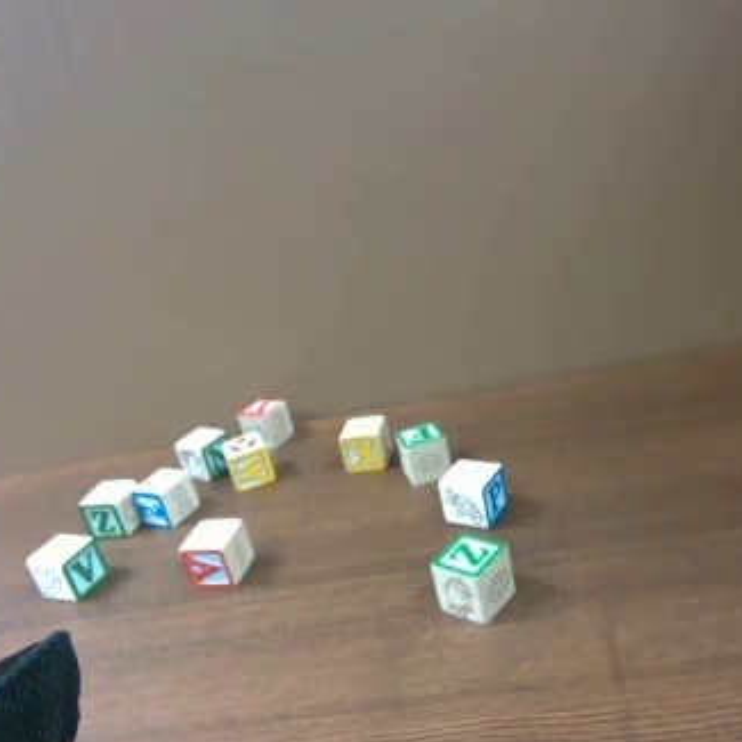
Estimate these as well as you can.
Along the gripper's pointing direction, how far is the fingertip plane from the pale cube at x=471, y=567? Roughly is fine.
Approximately 9 in.
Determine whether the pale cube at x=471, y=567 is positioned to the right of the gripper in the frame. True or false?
true
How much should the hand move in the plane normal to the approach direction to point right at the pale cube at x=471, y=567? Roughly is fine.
1 in to the right, 6 in down.
